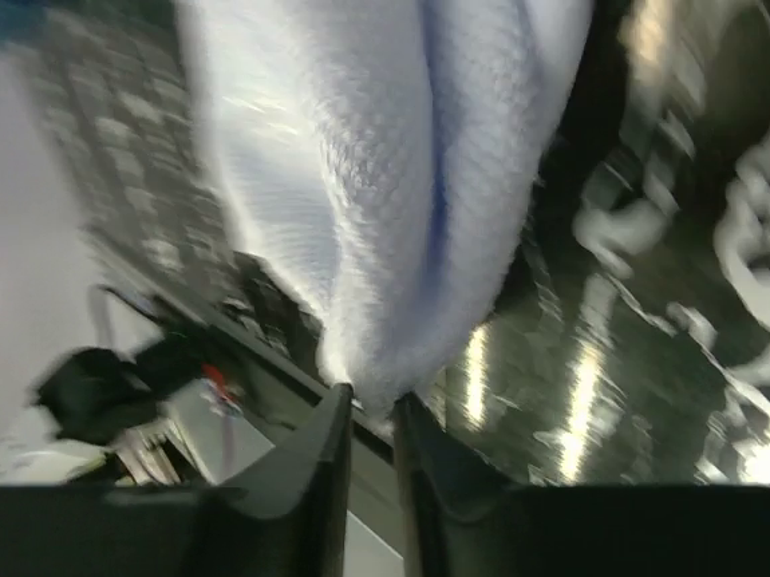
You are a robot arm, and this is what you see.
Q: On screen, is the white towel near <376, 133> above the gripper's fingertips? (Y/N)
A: Y
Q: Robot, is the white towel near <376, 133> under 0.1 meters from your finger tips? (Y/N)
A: Y
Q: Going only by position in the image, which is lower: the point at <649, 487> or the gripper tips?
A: the point at <649, 487>
